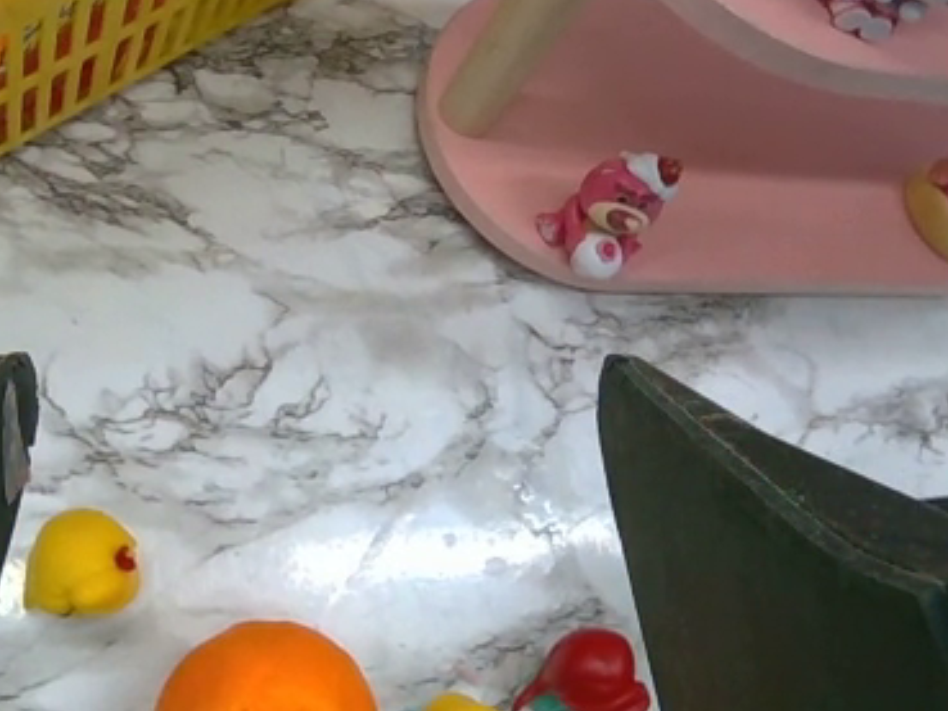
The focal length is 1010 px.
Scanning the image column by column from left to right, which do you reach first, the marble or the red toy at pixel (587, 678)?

the marble

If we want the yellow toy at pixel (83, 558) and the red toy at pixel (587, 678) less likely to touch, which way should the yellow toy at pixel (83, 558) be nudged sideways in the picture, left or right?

left

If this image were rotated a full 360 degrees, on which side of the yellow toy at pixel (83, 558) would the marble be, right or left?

right

